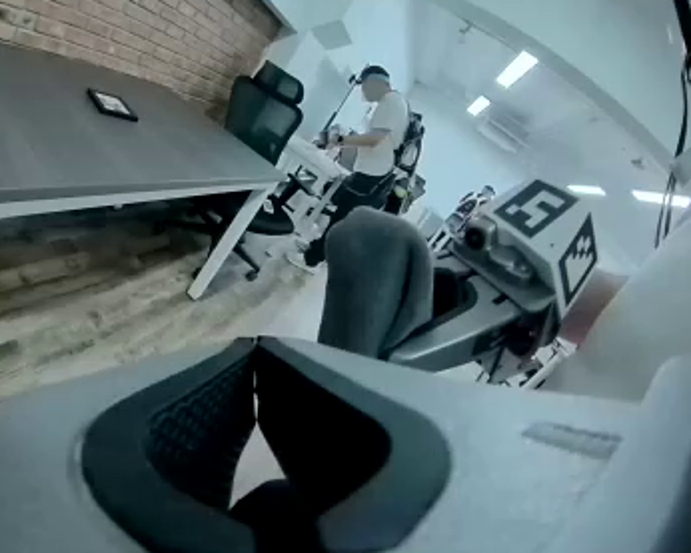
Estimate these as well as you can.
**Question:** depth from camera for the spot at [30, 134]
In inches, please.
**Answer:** 12 inches

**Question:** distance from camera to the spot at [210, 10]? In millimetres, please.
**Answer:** 980 millimetres

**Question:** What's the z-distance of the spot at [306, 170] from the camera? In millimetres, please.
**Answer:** 1987 millimetres

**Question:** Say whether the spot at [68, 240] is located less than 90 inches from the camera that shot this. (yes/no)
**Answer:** Yes

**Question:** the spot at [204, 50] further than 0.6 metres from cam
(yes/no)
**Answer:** Yes

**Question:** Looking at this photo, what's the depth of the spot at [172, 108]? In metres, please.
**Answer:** 0.91 metres

